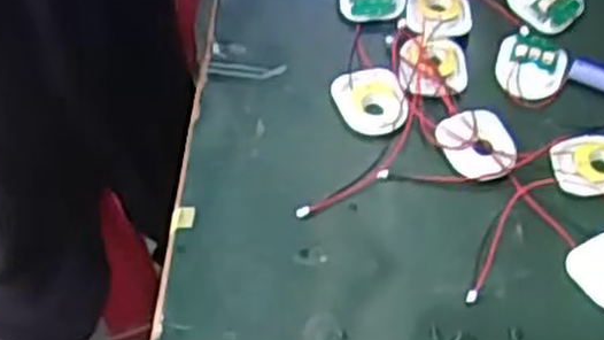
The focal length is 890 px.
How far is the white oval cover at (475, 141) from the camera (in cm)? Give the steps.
Edge pixels: (436, 144), (516, 145)
Actual span: about 5.6 cm
Span in the image = sqrt((516 - 436)^2 + (145 - 144)^2) = 80 px
Depth = focal length * actual span / span in the image = 890 * 5.6 / 80 = 62.3 cm
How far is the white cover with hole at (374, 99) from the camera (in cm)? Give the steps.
Edge pixels: (332, 102), (408, 102)
Actual span: about 5.6 cm
Span in the image = 408 - 332 = 76 px
Depth = focal length * actual span / span in the image = 890 * 5.6 / 76 = 65.6 cm
